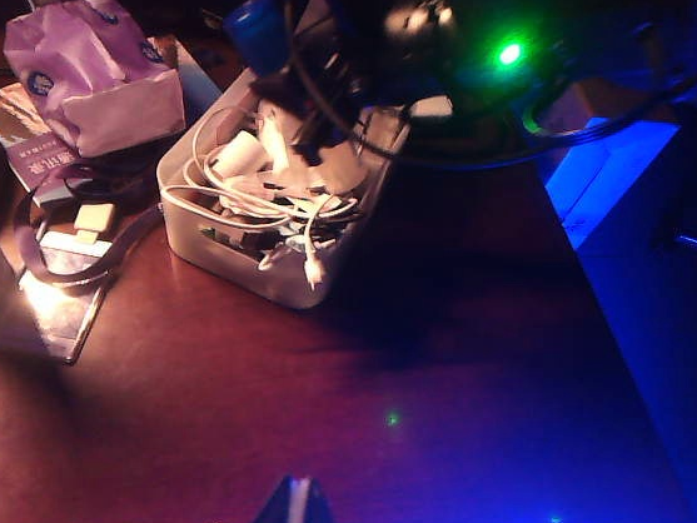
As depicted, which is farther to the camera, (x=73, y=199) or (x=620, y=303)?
(x=620, y=303)

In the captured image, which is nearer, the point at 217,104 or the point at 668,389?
the point at 217,104

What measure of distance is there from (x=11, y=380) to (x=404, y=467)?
0.946ft

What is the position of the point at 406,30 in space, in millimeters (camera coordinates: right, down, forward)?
(32, -127, 312)

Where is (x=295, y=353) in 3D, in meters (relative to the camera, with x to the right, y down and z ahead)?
(-0.042, 0.074, 0.456)

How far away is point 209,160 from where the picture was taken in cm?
46.1

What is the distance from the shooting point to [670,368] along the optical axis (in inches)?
54.23

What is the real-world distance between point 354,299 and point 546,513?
0.718 feet

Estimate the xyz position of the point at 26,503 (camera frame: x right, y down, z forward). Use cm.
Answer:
(-20.6, 15.5, 36.8)

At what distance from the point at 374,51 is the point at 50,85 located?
1.018 feet

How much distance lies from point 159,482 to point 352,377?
0.514 ft

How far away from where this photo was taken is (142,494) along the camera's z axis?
1.251ft

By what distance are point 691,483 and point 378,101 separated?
1275 mm

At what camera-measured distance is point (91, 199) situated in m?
0.490

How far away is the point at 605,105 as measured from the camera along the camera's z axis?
65.2 cm

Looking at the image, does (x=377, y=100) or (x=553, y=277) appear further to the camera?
(x=553, y=277)

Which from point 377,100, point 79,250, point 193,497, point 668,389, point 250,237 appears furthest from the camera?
point 668,389

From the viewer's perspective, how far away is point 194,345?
445mm

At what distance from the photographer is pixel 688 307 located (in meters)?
1.491

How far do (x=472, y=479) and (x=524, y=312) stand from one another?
0.533 ft

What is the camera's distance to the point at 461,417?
448 millimetres

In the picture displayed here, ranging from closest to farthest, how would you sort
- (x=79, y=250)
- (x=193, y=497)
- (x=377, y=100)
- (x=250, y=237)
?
(x=377, y=100) → (x=193, y=497) → (x=250, y=237) → (x=79, y=250)

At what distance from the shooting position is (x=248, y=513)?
386mm
